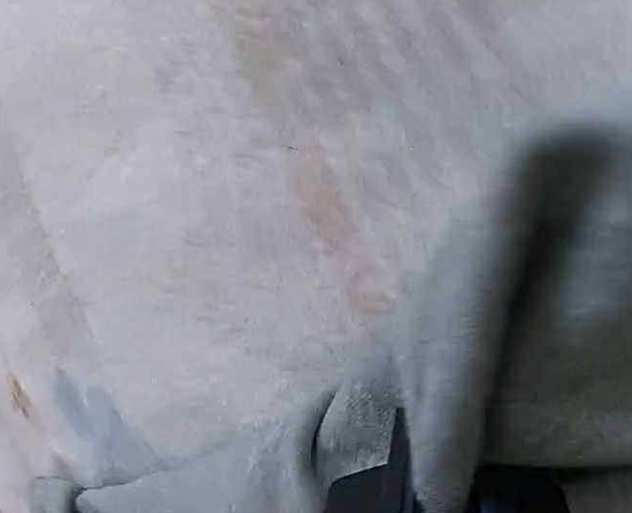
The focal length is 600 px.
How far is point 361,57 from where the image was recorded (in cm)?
14.6

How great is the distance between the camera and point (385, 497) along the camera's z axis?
9.3 cm

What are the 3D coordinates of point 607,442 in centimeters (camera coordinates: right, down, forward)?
(5.1, 3.4, 9.4)

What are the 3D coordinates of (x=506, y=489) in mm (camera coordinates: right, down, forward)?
(32, 40, 93)

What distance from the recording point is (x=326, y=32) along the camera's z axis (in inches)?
5.90

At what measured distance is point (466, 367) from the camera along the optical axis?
0.09 metres

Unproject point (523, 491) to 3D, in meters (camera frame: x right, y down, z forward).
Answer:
(0.034, 0.040, 0.092)

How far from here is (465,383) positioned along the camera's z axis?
0.307 ft

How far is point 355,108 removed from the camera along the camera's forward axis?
0.15 meters

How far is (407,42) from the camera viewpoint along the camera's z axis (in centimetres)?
13.7

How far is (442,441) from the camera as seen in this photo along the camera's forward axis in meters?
0.09

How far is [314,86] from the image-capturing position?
157mm
